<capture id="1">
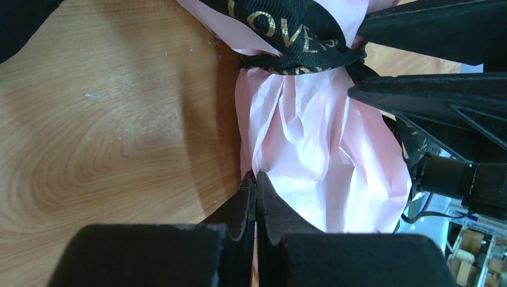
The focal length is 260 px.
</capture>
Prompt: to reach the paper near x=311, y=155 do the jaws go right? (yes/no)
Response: Yes

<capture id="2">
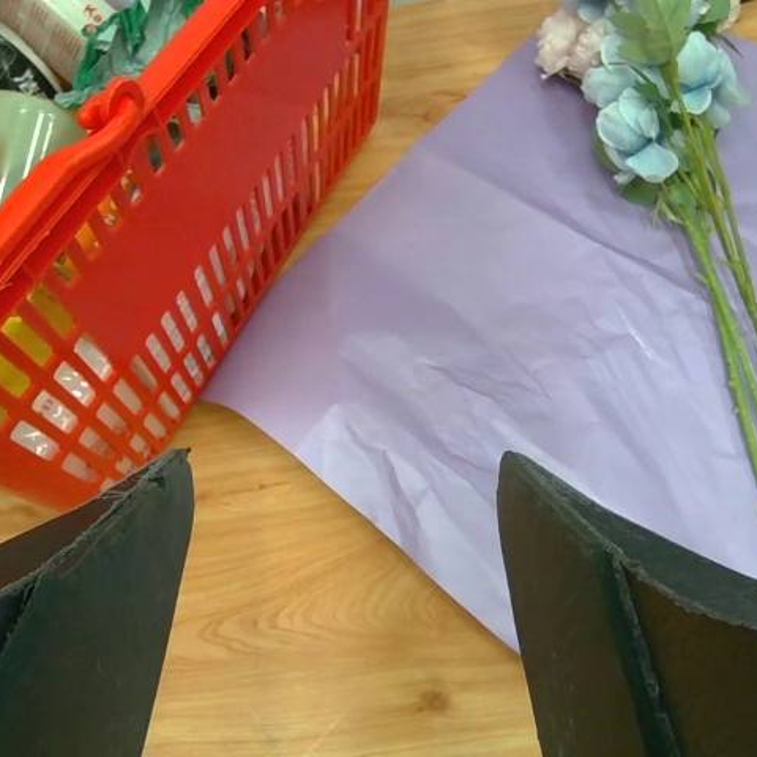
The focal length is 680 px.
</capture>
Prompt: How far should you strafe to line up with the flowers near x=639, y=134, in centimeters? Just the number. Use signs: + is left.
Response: -19.5

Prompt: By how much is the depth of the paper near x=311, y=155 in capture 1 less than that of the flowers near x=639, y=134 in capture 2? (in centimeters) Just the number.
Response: 31.0

